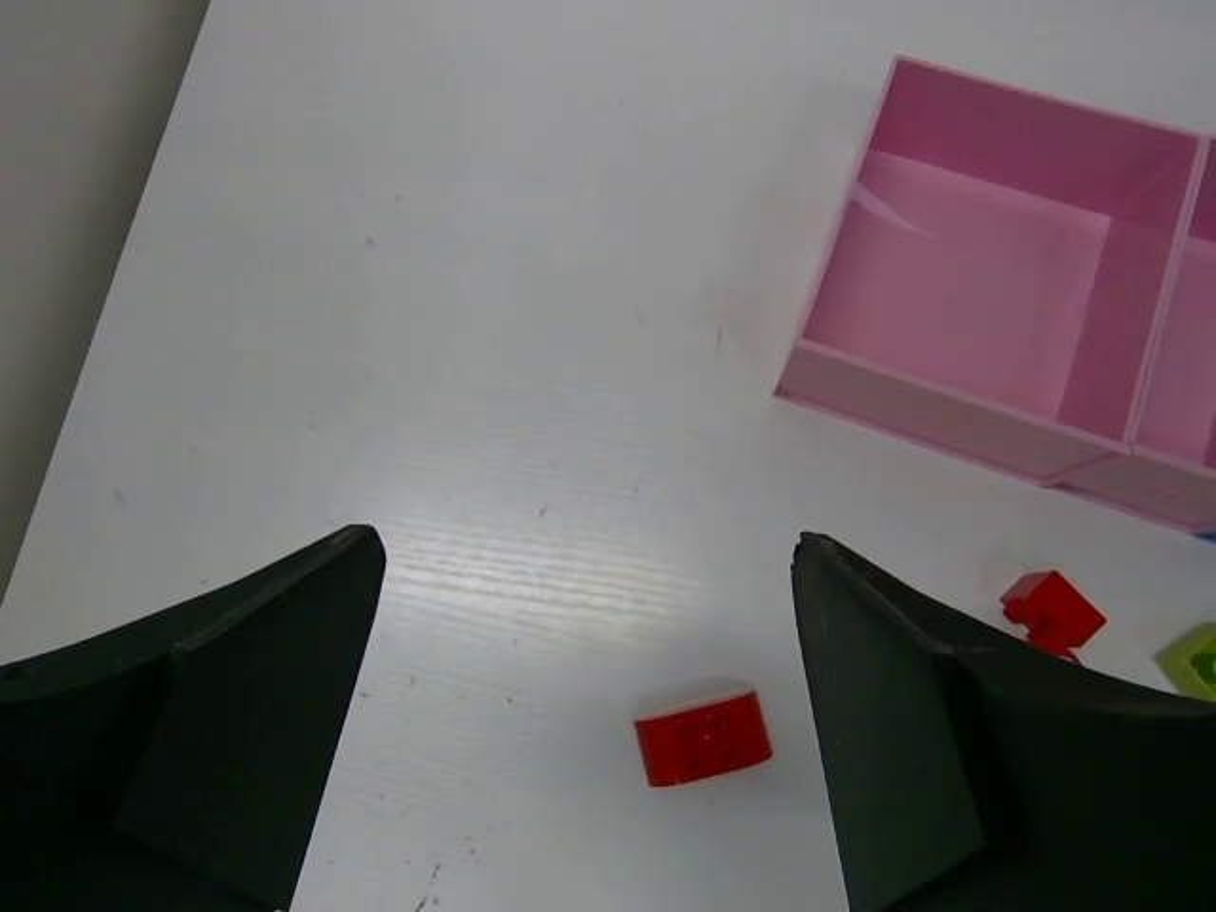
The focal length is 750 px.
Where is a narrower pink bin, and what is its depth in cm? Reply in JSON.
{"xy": [1015, 266], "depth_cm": 41.1}
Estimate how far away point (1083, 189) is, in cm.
40.1
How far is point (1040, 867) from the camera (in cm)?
6.5
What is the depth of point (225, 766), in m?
0.092
